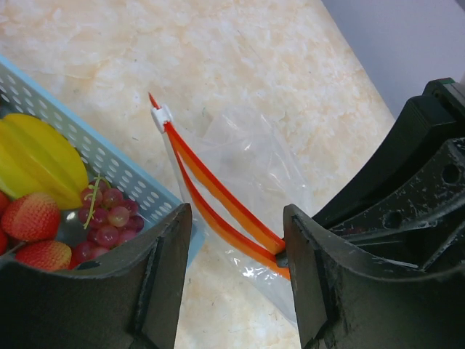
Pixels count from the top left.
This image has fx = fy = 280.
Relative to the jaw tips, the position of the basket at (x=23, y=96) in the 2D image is higher.
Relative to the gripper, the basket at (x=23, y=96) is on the left.
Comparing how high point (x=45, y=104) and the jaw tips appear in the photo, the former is higher.
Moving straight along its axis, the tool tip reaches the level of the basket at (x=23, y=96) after 12.2cm.
